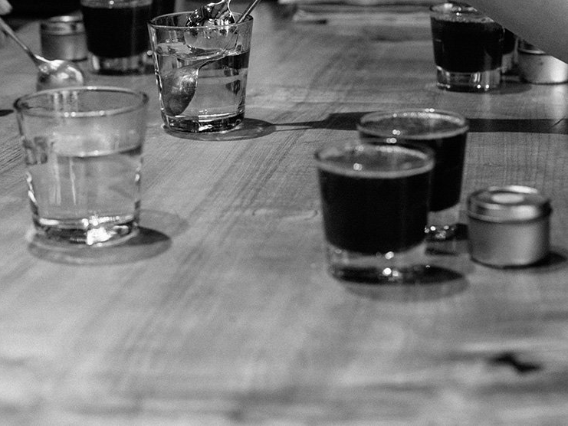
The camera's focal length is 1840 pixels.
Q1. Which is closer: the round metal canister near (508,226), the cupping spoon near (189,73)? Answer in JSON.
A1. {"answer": "round metal canister"}

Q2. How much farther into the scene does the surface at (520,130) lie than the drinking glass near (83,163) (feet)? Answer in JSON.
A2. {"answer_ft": 0.9}

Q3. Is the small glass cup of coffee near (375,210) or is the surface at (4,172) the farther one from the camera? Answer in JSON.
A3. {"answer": "surface at (4,172)"}

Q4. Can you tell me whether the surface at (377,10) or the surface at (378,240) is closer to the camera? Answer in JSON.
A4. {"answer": "surface at (378,240)"}

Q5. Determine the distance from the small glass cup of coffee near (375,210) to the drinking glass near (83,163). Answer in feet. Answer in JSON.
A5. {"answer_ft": 0.6}

